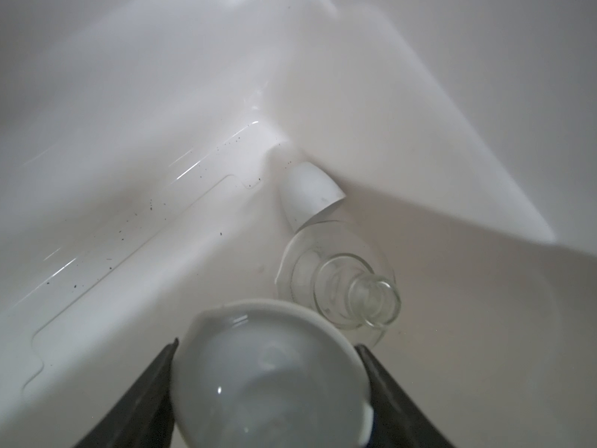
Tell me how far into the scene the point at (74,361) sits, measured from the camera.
150 mm
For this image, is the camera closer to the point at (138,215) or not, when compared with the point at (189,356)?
no
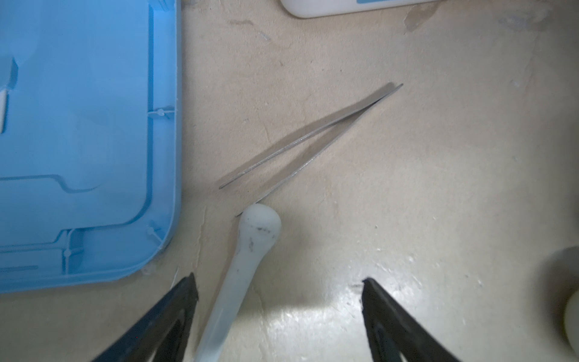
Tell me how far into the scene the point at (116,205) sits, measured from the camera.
127 mm
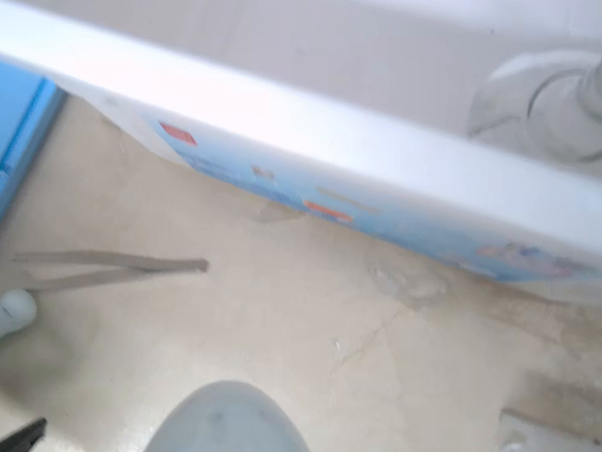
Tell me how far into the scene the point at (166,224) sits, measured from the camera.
267 mm
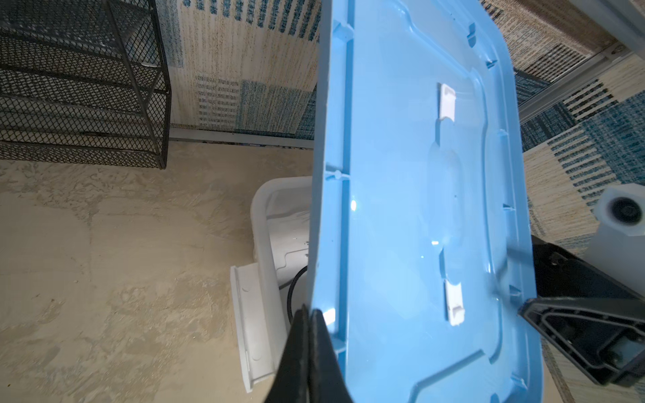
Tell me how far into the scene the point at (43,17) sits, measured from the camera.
249 mm
